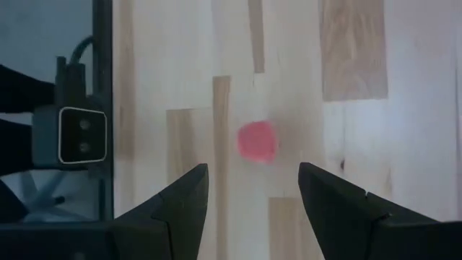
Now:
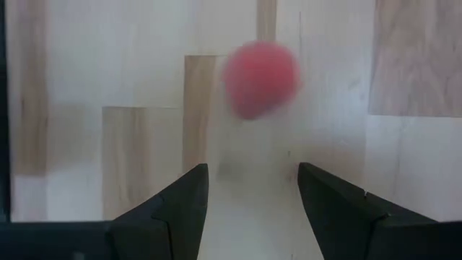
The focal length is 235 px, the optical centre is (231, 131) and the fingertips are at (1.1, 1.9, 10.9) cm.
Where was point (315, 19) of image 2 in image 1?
[286, 52]
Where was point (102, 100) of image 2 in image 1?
[166, 105]
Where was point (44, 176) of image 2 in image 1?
[132, 160]
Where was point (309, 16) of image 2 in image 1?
[282, 51]
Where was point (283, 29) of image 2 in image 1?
[268, 60]
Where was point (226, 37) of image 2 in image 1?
[236, 65]
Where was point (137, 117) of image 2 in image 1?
[186, 115]
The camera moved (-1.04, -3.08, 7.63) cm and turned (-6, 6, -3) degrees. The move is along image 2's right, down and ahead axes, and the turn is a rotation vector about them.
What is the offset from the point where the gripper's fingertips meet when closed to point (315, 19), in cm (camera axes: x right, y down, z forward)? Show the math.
Same point in image 1: (286, 52)
Lens distortion: small
Without the rotation = (286, 52) rotated by (6, -6, 3) degrees = (267, 28)
Disparity in x = 267 − 315 = -48 px
Pixels from centre = 267 − 231 = 36 px
Depth = (focal length × move right − pixels from centre × move ahead) / disparity = (235 × (-1.04) − 36 × 7.63) / (-48) = (-244.4 − 274.68) / (-48) = -519.08 / (-48) = 10.8 cm
Right of the camera = (x − centre x) × depth / focal length = (315 − 231) × 10.8 / 235 = 3.9 cm
Down from the camera = (y − centre y) × depth / focal length = (19 − 131) × 10.8 / 235 = -5.1 cm
From the fingertips = (right, down, depth) − fingertips = (3.9, -5.1, 10.8) − (1.1, 1.9, 10.9) = (2.8, -7.0, -0.1) cm
Between the fingers? no
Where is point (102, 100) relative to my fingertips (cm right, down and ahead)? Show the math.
Same point in image 1: (166, 105)
Lens distortion: small
Without the rotation = (166, 105) rotated by (6, -6, 3) degrees = (139, 74)
Disparity in x = 139 − 102 = 37 px
Pixels from centre = 139 − 231 = -92 px
Depth = (focal length × move right − pixels from centre × move ahead) / disparity = (235 × (-1.04) − (-92) × 7.63) / 37 = (-244.4 − (-701.96)) / 37 = 457.56 / 37 = 12.4 cm
Right of the camera = (x − centre x) × depth / focal length = (102 − 231) × 12.4 / 235 = -6.8 cm
Down from the camera = (y − centre y) × depth / focal length = (100 − 131) × 12.4 / 235 = -1.6 cm
From the fingertips = (right, down, depth) − fingertips = (-6.8, -1.6, 12.4) − (1.1, 1.9, 10.9) = (-7.9, -3.5, 1.5) cm
Between the fingers? no
